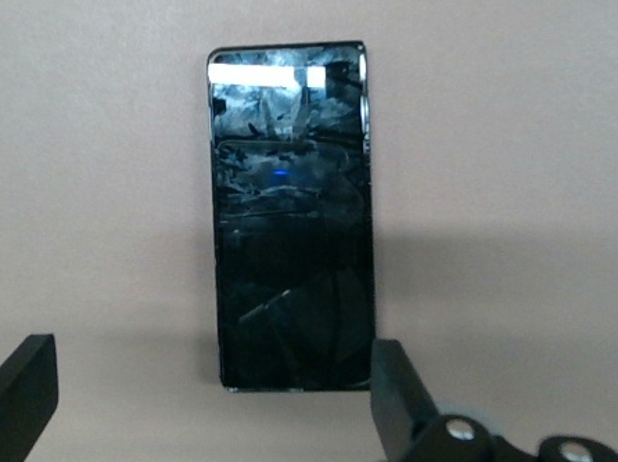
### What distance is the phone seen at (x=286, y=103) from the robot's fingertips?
10.9 cm

